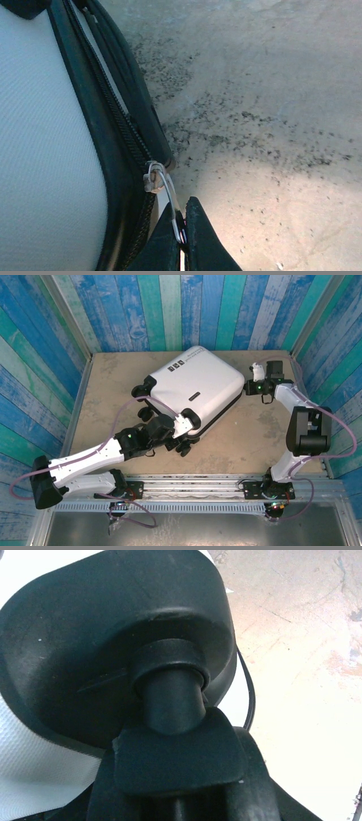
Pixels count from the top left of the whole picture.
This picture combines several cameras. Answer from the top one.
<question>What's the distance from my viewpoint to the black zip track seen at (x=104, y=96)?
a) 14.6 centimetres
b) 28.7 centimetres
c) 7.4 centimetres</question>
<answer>a) 14.6 centimetres</answer>
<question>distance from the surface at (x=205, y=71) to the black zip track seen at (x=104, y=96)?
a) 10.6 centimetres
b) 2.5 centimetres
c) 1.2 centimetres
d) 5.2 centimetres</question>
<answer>a) 10.6 centimetres</answer>
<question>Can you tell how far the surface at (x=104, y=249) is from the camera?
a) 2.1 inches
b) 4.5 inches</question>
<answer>b) 4.5 inches</answer>
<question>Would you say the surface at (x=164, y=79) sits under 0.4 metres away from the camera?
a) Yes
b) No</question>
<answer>a) Yes</answer>
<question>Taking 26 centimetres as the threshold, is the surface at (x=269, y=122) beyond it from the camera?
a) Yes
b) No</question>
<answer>b) No</answer>
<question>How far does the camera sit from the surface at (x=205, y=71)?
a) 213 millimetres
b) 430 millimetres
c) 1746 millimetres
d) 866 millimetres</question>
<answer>a) 213 millimetres</answer>
